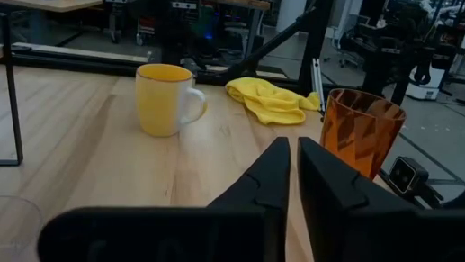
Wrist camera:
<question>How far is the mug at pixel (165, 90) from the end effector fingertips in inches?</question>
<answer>~15 inches</answer>
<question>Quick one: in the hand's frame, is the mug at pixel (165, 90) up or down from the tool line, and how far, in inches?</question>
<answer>3 inches down</answer>
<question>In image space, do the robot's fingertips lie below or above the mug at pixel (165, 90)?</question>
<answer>below</answer>
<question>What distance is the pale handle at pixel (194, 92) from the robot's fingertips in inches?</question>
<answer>~15 inches</answer>
